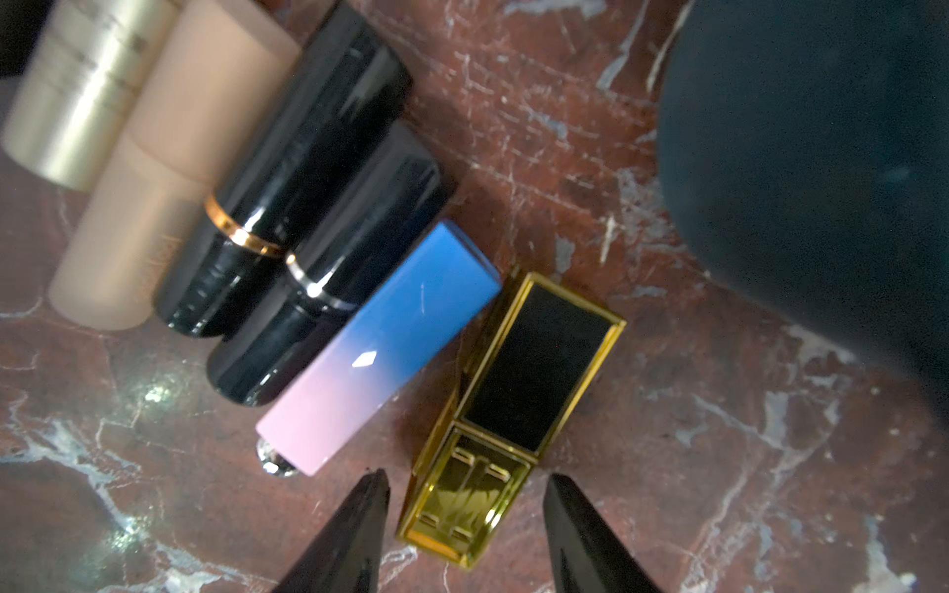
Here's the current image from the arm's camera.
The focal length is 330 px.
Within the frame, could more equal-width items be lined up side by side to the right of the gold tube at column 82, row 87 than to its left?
Yes
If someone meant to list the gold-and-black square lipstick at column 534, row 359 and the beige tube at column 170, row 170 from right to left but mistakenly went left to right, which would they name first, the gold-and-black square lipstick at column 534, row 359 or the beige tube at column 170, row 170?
The beige tube
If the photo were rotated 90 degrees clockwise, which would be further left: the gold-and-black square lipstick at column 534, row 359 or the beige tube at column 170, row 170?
The gold-and-black square lipstick
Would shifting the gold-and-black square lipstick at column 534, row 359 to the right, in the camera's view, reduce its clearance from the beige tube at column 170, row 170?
No
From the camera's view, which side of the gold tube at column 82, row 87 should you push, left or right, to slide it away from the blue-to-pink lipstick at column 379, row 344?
Right
